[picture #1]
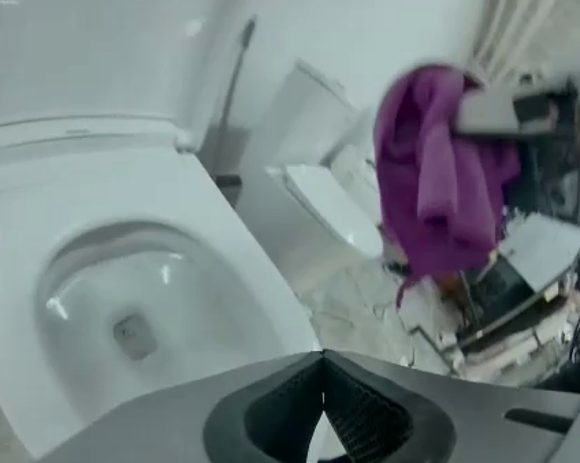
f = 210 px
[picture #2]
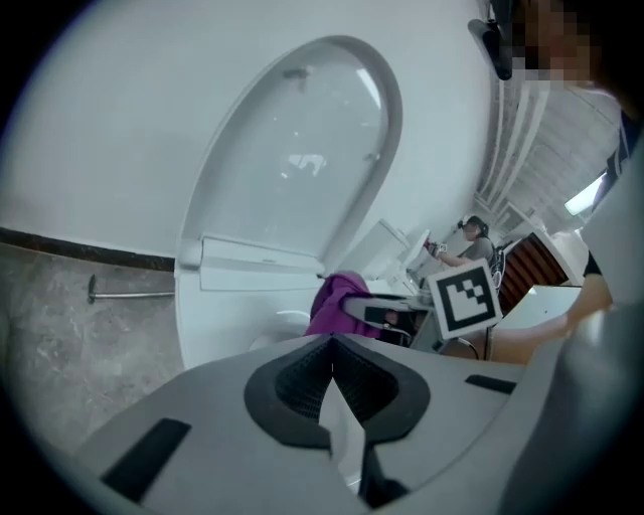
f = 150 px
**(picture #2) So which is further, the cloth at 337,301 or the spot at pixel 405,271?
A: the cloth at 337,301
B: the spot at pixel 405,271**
B

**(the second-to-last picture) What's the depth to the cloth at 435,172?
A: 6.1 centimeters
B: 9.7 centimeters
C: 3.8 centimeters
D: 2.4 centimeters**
B

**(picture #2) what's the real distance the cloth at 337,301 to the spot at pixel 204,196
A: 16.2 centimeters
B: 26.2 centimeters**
B

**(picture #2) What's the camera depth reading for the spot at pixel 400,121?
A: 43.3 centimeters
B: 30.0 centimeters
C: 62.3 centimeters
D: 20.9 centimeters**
B

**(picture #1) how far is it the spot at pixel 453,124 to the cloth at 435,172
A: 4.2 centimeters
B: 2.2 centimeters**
A

